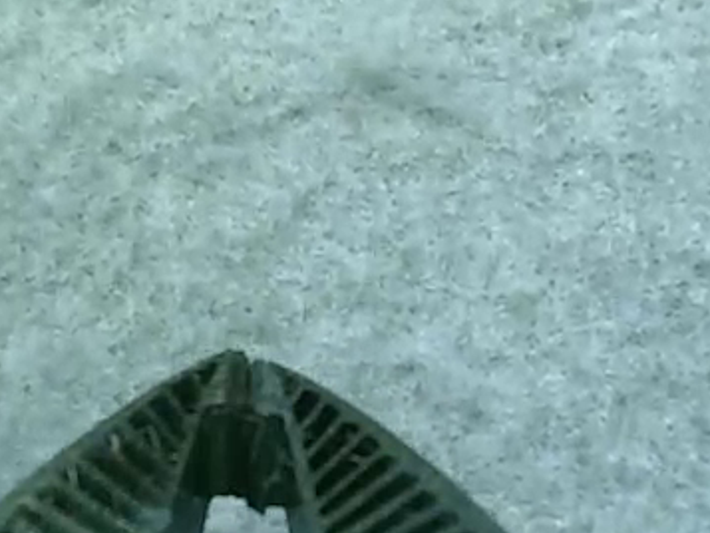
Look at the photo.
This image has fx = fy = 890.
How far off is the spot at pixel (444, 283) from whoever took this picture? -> 17 cm
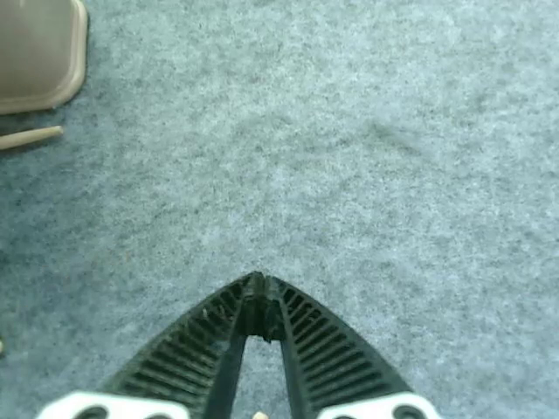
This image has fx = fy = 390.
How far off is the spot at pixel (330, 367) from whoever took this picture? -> 8 cm
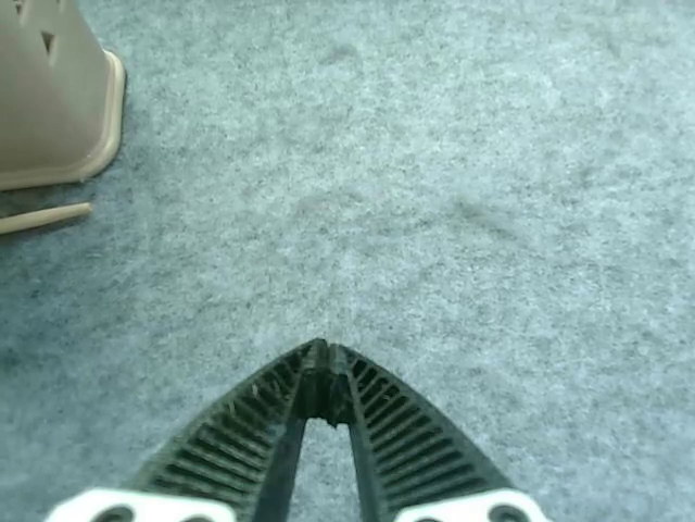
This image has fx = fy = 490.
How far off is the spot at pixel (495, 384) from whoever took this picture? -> 16 cm
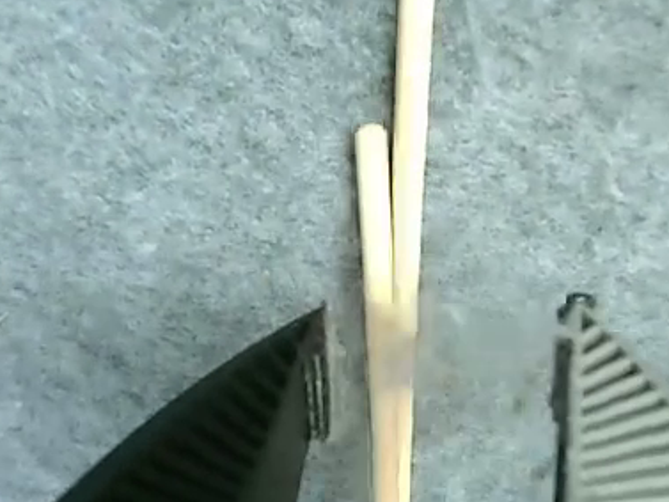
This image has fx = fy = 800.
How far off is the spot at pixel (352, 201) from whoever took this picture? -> 15 cm
